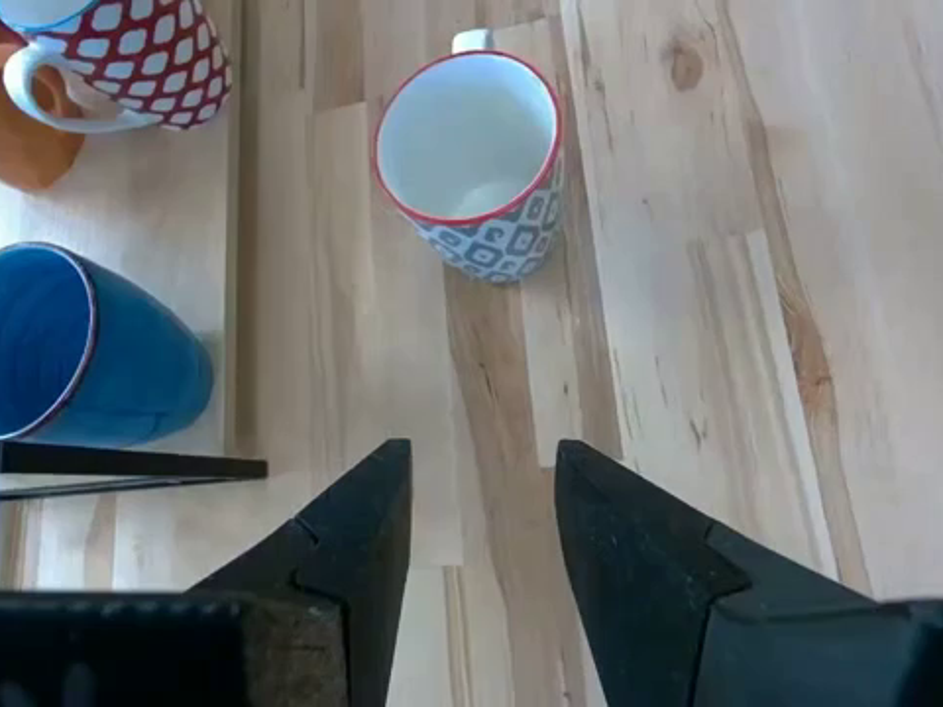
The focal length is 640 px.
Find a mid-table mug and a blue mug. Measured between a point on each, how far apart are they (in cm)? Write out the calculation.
Mid-table mug: at (466, 140), depth ≈ 33.2 cm
Blue mug: at (79, 389), depth ≈ 25.0 cm
Difference in the image plane ≈ 20.2 cm
Depth difference = 33.2 - 25.0 = 8.2 cm
Total distance = √(difference in the image plane² + depth difference²) = √(20.2² + 8.2²) = 21.8 cm
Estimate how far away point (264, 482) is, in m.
0.38
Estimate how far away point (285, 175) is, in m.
0.42
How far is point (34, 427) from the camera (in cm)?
24.7
